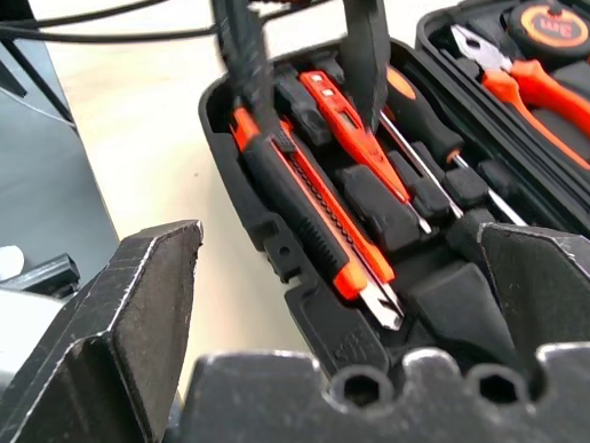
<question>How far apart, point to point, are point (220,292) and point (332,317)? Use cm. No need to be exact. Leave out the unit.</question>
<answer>6</answer>
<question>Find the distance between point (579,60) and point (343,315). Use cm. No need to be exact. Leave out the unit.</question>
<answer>23</answer>
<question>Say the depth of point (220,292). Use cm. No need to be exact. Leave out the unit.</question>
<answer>22</answer>
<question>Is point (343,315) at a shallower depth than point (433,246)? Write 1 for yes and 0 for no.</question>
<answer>1</answer>
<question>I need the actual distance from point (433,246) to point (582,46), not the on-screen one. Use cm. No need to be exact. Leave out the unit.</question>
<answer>18</answer>
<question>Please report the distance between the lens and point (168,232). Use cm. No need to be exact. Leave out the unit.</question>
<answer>9</answer>
